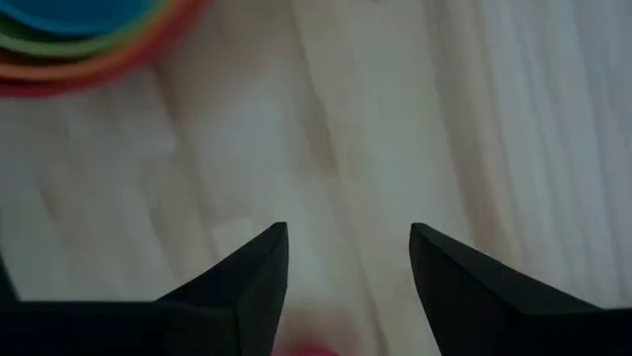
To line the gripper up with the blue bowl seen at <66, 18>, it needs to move 19.2 cm left.
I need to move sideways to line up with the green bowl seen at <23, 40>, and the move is 21.0 cm left.
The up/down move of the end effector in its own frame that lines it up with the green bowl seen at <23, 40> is 6.8 cm up.
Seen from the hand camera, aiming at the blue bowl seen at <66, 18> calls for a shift up.
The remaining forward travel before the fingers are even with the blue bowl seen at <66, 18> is 15.9 cm.
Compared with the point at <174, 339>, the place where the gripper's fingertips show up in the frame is higher.
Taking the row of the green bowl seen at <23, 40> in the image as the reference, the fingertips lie below it.
